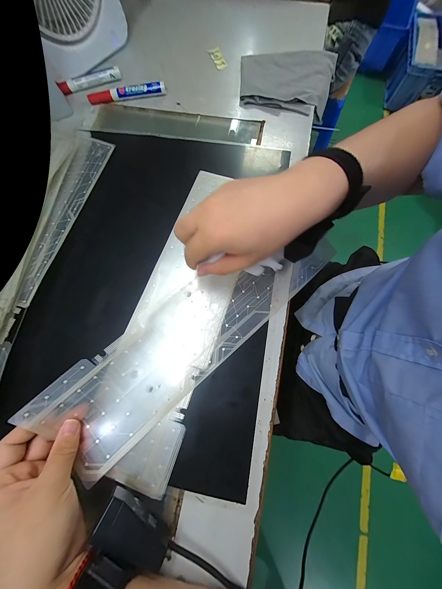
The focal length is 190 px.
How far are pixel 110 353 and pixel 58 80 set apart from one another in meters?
0.507

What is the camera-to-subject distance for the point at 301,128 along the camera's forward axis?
330mm

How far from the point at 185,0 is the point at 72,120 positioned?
405 mm

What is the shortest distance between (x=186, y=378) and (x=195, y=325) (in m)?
0.066

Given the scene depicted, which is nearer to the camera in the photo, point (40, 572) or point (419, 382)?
point (40, 572)

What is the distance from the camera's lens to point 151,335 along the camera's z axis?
23.7 centimetres

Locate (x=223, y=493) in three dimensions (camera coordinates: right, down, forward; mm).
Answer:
(3, 218, 209)

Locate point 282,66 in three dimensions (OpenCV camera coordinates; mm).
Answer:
(117, -430, 359)

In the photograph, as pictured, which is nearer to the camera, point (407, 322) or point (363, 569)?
point (407, 322)

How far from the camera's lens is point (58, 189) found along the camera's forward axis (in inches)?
11.06

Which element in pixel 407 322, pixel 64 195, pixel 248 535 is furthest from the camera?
pixel 64 195

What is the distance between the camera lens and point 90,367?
211mm

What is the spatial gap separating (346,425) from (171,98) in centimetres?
70.4

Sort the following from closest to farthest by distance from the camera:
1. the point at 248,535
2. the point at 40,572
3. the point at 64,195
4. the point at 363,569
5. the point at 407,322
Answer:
1. the point at 40,572
2. the point at 248,535
3. the point at 407,322
4. the point at 64,195
5. the point at 363,569

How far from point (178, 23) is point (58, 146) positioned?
1.357 feet

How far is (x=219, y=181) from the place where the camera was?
0.299 meters

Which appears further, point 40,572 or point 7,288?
point 7,288

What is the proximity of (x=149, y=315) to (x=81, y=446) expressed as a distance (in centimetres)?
15.4

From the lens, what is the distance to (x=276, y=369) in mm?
234

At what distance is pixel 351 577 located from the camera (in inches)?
35.00

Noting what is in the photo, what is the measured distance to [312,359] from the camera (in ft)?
1.309

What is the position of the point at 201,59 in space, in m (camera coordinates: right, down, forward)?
(-0.039, -0.475, 0.385)

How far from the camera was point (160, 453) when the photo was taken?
217 millimetres
